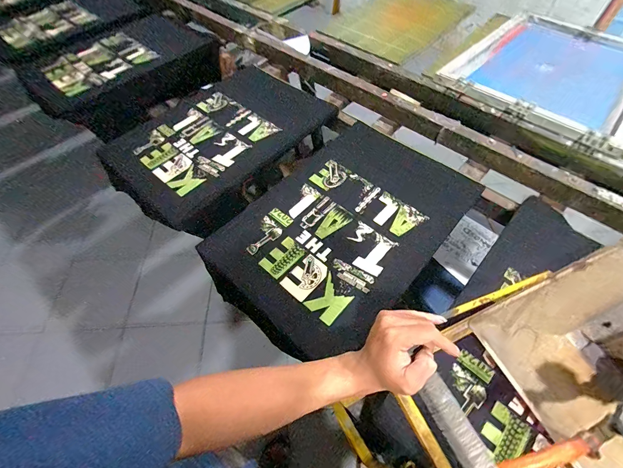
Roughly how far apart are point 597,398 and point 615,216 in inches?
18.55

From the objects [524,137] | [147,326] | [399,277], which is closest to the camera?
[399,277]

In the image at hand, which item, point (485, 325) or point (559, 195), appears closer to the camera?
point (485, 325)

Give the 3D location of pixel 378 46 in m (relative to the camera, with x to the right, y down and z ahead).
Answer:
(0.267, -0.744, 1.213)

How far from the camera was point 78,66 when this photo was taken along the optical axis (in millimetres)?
1143

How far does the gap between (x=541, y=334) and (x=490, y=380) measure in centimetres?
12.0

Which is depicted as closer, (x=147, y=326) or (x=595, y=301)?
(x=595, y=301)

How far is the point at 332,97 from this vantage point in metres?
1.002

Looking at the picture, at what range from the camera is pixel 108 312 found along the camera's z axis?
5.417 ft

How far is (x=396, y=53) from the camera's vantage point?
4.007ft

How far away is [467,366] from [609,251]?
1.207ft

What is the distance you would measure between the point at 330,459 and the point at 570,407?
106.9 cm

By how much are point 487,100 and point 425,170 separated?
29.1 centimetres

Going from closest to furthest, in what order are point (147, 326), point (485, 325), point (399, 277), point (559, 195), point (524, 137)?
1. point (485, 325)
2. point (399, 277)
3. point (559, 195)
4. point (524, 137)
5. point (147, 326)

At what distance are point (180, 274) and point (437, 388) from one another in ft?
5.368

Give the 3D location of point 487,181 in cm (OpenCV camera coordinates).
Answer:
(47.1, -14.0, 82.1)

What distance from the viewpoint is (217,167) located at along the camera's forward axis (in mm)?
820

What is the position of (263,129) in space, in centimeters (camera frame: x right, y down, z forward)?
(-14.4, -31.3, 91.4)

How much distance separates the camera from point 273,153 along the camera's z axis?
888mm

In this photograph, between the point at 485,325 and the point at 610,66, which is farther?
the point at 610,66

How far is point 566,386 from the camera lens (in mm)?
439

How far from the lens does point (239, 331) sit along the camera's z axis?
1474 mm

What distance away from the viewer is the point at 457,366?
53.8cm
